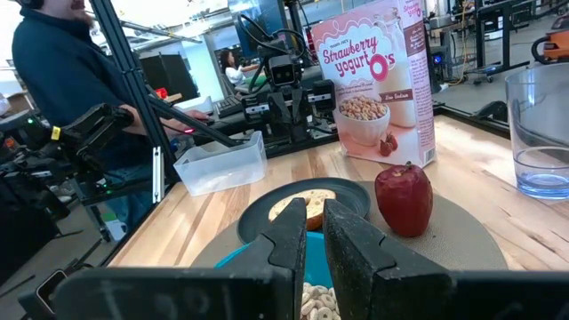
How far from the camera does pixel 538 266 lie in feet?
0.886

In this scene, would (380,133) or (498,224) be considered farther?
(380,133)

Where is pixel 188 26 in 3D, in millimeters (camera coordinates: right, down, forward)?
(-1685, -2266, 4835)

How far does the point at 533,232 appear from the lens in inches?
12.12

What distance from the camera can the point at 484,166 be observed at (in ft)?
1.496

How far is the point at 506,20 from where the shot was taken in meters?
4.263

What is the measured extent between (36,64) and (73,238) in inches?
126.88

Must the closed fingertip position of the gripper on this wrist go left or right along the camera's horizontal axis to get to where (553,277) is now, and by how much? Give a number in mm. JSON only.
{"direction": "right", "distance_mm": 21}

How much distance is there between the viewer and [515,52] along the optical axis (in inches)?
180.15

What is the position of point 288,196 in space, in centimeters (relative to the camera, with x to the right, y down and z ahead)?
(0.0, 6.0, 50.2)

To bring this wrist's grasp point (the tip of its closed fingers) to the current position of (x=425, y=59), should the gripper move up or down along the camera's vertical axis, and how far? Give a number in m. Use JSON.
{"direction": "up", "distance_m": 0.177}

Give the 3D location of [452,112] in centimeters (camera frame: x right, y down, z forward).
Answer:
(40.8, -12.1, 71.6)

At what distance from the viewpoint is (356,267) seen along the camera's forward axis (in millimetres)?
70

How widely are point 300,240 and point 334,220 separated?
0.055 feet

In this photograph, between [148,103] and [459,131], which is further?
[148,103]

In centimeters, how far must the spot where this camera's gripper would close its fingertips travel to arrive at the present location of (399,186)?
24.5

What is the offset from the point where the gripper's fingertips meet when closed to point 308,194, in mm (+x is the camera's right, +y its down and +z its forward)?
(23, 35, 360)

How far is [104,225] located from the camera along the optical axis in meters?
2.452

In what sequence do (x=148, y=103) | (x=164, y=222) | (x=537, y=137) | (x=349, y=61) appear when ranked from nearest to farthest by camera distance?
(x=537, y=137)
(x=349, y=61)
(x=164, y=222)
(x=148, y=103)

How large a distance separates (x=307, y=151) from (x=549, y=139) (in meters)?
0.498

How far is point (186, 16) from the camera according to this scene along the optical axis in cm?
478.8

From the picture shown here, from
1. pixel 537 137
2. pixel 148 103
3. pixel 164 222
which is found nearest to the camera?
pixel 537 137

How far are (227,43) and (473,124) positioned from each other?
5.013 metres

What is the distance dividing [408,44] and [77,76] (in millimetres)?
871

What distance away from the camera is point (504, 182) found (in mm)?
403

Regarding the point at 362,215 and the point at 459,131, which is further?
the point at 459,131
